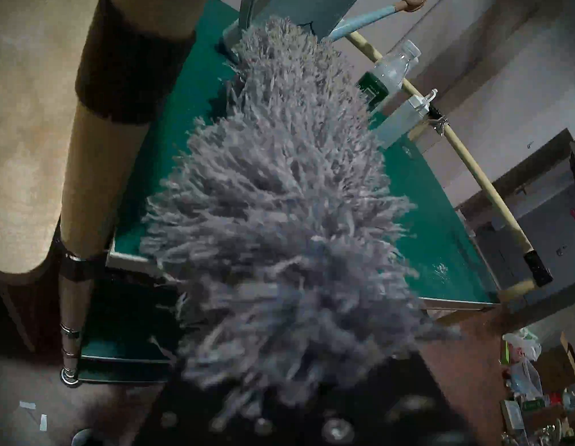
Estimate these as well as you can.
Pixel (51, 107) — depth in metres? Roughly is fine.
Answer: 0.20 m.
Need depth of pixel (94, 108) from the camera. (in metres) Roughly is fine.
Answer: 0.08 m.
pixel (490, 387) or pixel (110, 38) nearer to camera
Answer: Pixel (110, 38).
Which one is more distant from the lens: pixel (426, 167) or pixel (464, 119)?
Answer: Pixel (464, 119).
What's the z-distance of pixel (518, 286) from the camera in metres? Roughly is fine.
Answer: 0.54 m.
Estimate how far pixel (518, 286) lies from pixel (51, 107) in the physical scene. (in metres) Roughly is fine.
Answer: 0.82 m.
